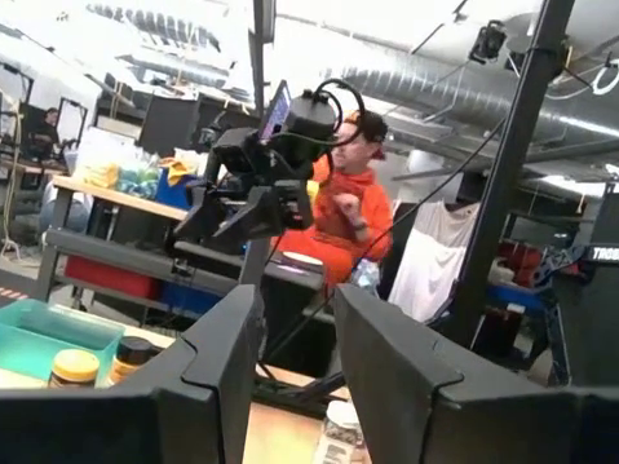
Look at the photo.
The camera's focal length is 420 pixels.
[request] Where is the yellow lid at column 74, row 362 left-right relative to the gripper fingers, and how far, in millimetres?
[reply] Left: 207 mm
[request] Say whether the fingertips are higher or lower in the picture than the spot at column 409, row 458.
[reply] Higher
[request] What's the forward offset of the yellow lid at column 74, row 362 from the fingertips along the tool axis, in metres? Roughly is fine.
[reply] 0.29 m
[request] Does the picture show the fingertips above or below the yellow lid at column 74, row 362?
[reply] Above
